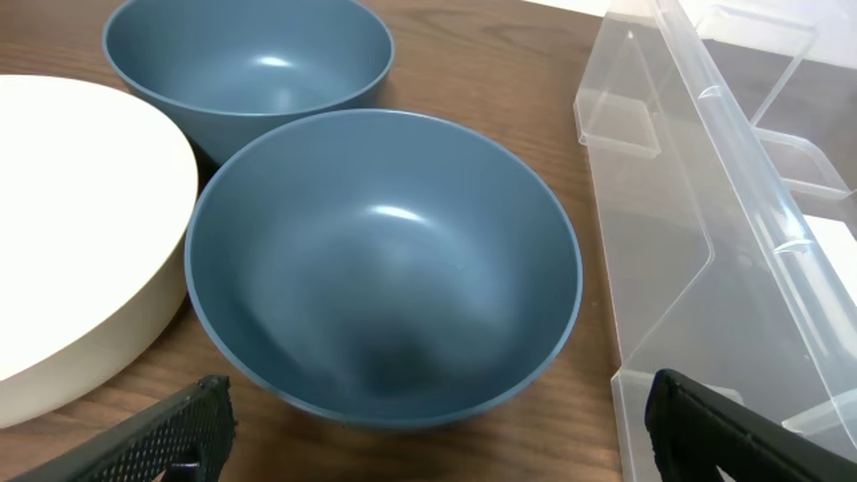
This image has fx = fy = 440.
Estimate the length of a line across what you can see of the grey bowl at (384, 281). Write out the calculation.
Actual size ≈ 15.7 cm
Edge pixels: (191, 224), (576, 313)
Size in pixels = sqrt((576 - 191)^2 + (313 - 224)^2) = 395 px
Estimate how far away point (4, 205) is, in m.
0.234
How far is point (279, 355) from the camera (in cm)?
19.9
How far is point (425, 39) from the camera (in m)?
0.430
